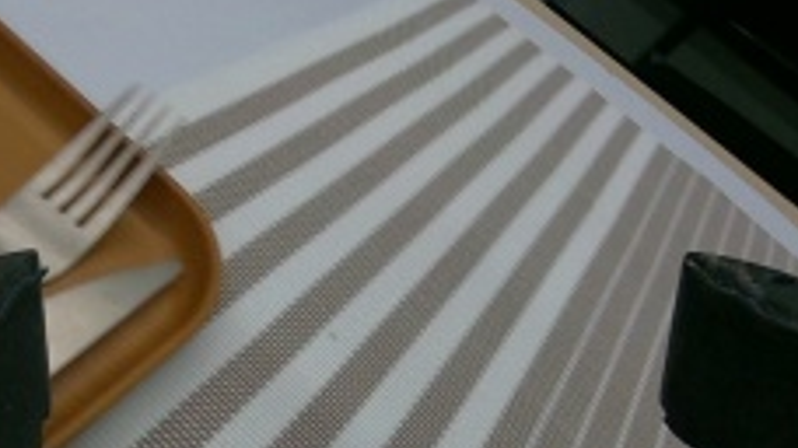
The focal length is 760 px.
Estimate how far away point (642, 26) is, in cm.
155.3
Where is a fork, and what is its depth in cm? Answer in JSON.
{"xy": [57, 215], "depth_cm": 19.5}
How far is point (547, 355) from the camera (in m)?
0.26
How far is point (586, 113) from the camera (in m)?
0.39
